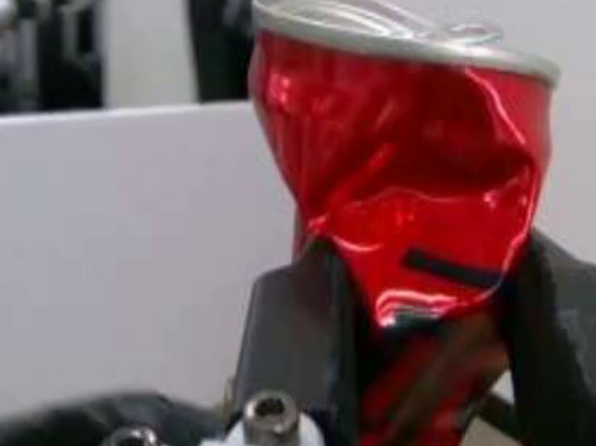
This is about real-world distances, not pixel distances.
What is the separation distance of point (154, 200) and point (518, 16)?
0.646 meters

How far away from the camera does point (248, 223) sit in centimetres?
121.3

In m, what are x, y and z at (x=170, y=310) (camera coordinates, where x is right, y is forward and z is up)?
(-0.198, 1.143, -0.106)

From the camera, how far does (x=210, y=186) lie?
3.768 feet

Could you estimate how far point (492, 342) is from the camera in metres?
0.110

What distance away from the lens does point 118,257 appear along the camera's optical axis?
106.0cm

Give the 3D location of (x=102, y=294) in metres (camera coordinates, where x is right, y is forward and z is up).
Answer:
(-0.281, 1.057, -0.080)

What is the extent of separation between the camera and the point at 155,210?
1.090 meters

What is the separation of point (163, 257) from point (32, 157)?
0.769 feet

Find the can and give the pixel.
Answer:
(405, 184)

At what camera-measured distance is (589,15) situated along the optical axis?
1.095m

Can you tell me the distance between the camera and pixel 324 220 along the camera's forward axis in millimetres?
112

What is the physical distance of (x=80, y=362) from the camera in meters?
1.053
